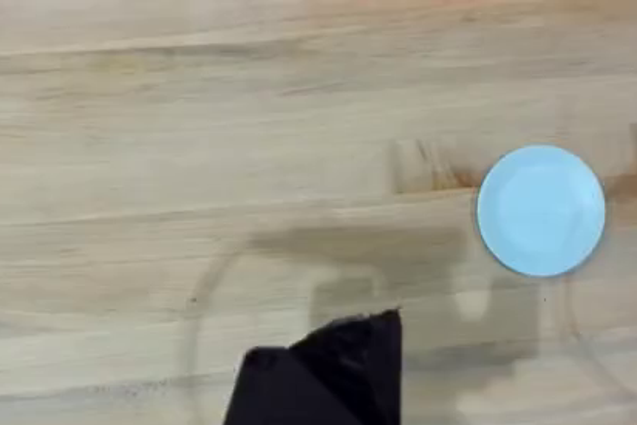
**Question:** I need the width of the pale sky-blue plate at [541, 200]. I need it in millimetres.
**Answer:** 113 millimetres

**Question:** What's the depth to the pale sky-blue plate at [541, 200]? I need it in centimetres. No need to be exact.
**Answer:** 50 centimetres

